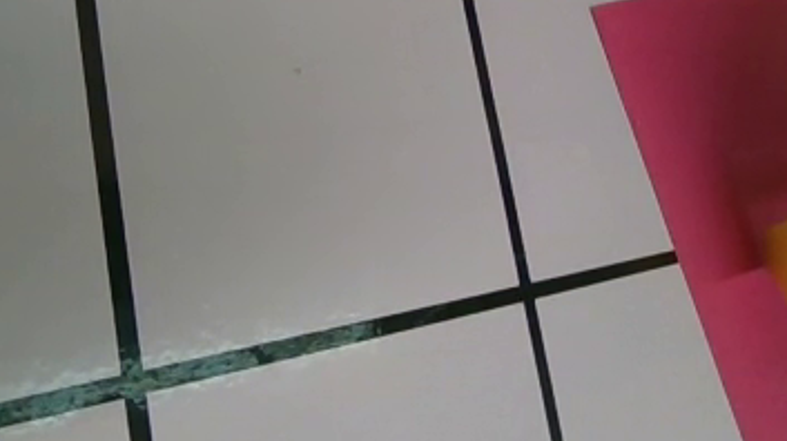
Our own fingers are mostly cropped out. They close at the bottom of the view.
> Tell me the along-axis distance from the gripper's tips to the paper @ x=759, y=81. (in cm) A rough figure will do.
Looks like 21 centimetres.
> Sideways, where's the paper compared to the fingertips? (in cm) A rough figure will do.
About 12 centimetres right.
